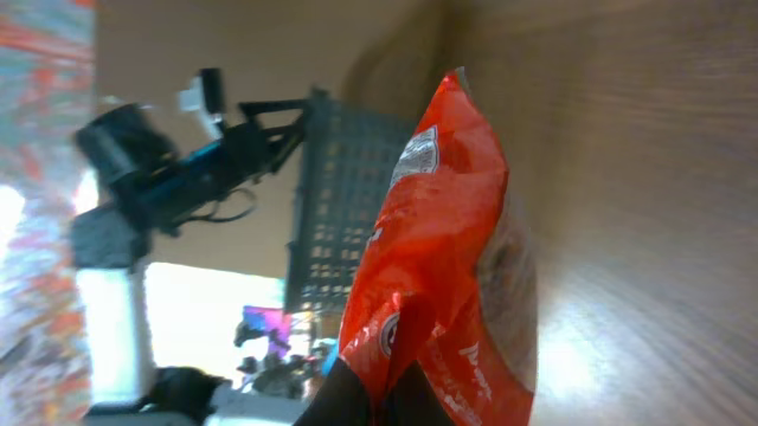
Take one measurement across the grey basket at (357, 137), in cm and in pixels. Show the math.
True size ≈ 37.5 cm
Edge pixels: (294, 311), (363, 112)
Size in pixels = √((363 − 294)² + (311 − 112)²) = 211 px
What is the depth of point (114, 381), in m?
0.455
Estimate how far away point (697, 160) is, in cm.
28.1
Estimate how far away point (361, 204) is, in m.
0.658
